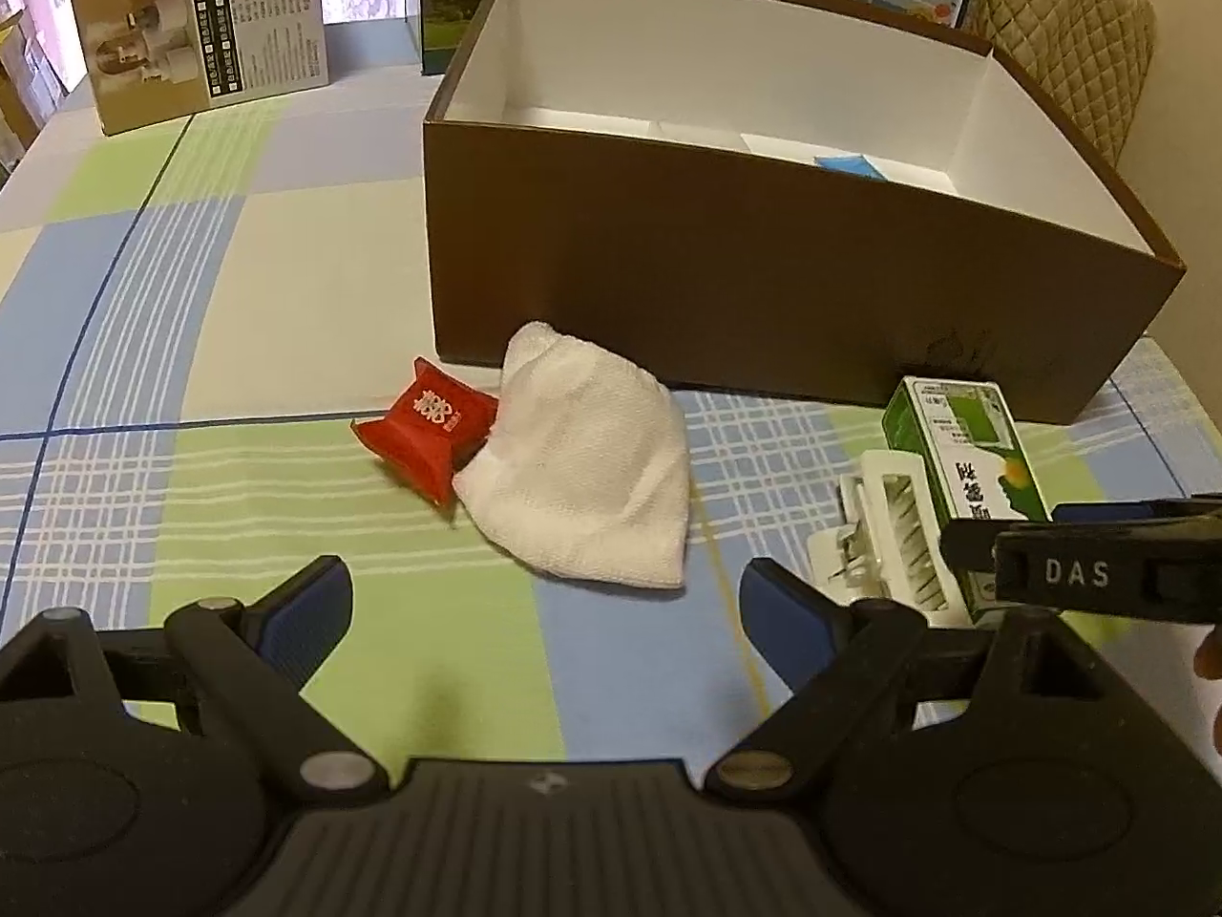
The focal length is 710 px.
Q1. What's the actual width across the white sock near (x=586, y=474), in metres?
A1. 0.076 metres

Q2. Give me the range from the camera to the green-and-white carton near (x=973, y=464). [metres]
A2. 0.254 metres

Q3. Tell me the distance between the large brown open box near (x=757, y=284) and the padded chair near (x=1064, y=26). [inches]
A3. 28.7 inches

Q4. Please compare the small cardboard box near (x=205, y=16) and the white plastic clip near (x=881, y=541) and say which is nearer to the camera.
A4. the white plastic clip

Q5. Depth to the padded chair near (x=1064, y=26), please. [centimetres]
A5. 58.4 centimetres

